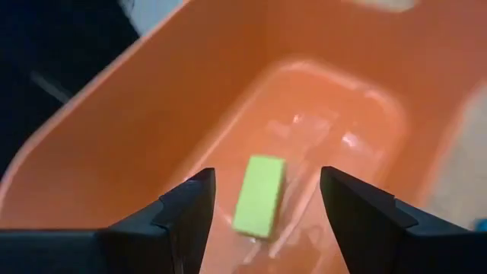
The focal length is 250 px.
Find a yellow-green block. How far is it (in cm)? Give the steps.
Location: (259, 197)
Edge pixels: (250, 235), (269, 157)
Size in pixels = √((269 − 250)² + (235 − 157)²) = 80 px
Physical size ≈ 6.2 cm
Depth = focal length × physical size / size in pixels = 250 × 6.2 / 80 = 19.4 cm
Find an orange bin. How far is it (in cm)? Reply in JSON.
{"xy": [320, 83], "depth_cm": 26.2}
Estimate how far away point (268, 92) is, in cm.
27.0
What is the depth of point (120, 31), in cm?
124.8
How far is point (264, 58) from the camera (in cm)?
26.8
